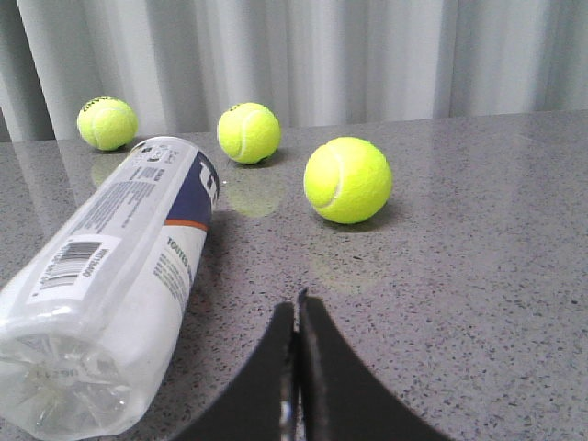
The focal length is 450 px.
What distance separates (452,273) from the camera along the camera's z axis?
0.278 m

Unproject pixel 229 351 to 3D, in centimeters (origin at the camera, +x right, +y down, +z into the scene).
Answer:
(-3.4, 7.0, 22.6)

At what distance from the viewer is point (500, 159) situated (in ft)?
1.498

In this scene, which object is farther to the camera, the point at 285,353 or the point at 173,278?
the point at 173,278

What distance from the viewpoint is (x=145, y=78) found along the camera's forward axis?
614mm

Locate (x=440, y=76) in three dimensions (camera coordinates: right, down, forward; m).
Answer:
(0.198, -0.185, 0.626)

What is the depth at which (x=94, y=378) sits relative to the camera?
16.8 centimetres

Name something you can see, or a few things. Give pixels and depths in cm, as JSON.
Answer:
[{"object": "tennis can", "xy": [115, 266], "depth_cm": 18.8}]

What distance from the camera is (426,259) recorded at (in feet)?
0.966

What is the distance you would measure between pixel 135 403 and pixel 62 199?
0.320 metres

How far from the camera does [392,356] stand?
0.216 meters

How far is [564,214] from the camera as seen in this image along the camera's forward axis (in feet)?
1.118

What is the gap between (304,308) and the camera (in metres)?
0.109

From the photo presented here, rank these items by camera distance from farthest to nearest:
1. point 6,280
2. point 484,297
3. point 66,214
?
1. point 66,214
2. point 6,280
3. point 484,297

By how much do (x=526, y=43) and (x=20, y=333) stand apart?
666 millimetres

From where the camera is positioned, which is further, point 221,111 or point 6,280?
point 221,111

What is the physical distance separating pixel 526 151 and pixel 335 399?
0.474 metres

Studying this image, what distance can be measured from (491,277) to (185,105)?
1.660ft
